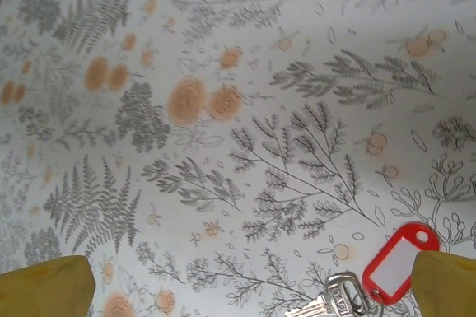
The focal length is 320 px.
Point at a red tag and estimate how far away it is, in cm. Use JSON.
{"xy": [386, 280], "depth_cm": 17.4}
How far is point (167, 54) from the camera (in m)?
0.303
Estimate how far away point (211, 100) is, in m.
0.264
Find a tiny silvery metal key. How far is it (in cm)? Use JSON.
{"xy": [334, 302], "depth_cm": 18.4}
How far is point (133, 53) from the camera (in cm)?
33.0
